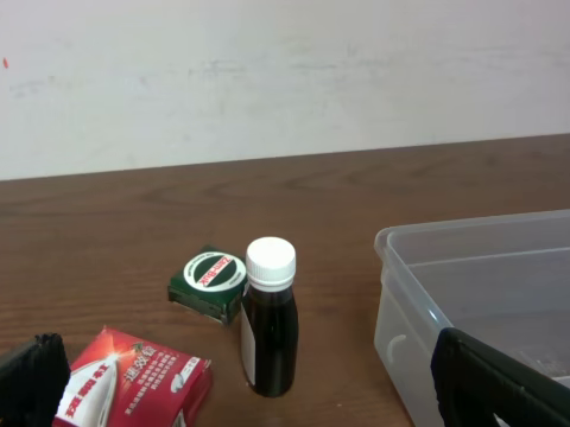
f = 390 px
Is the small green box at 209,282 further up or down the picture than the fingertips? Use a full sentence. In the picture, the small green box at 209,282 appears further up.
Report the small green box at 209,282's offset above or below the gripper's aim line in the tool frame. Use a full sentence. The up/down move of the end effector in its own frame that lines it up with the small green box at 209,282 is 13.0 centimeters down.
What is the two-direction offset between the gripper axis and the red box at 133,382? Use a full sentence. The sideways and vertical offset from the gripper's axis to the red box at 133,382 is 6.7 centimeters left and 13.0 centimeters down.
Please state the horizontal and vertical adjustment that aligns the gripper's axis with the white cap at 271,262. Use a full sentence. To line the gripper up with the white cap at 271,262 in its own frame, it should move 1.8 centimeters right and 5.1 centimeters down.
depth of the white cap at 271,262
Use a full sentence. From the viewpoint of this photo, the white cap at 271,262 is 22.3 centimeters away.
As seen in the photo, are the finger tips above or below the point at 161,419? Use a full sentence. In the photo, the finger tips are above the point at 161,419.
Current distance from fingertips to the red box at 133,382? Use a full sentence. The separation between the fingertips and the red box at 133,382 measures 17.7 centimeters.
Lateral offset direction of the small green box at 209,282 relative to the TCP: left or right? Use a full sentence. Relative to the end effector, the small green box at 209,282 falls on the left.
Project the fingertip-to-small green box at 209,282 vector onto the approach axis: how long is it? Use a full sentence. In the gripper's forward direction, the gap from the tips to the small green box at 209,282 measures 20.6 centimeters.
